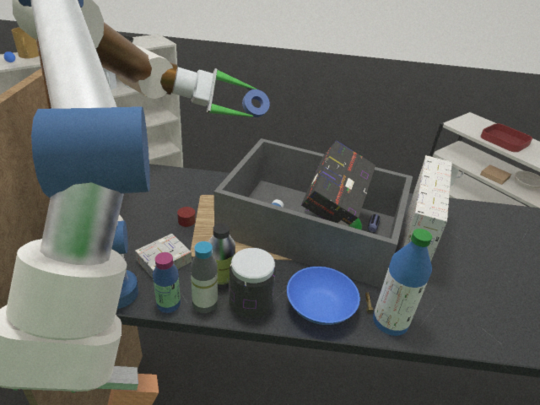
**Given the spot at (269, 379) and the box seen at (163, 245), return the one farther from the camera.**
The spot at (269, 379) is more distant.

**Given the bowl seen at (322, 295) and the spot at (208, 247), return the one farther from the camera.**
The bowl seen at (322, 295) is more distant.

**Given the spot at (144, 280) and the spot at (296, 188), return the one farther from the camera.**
The spot at (296, 188) is more distant.

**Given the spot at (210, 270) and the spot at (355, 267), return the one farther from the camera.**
The spot at (355, 267) is more distant.

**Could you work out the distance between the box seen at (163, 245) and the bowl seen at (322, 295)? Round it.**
roughly 13 in

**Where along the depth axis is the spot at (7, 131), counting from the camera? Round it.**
Looks like 31 in.

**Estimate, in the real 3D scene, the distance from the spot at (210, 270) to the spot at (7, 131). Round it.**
About 17 in, straight-line.

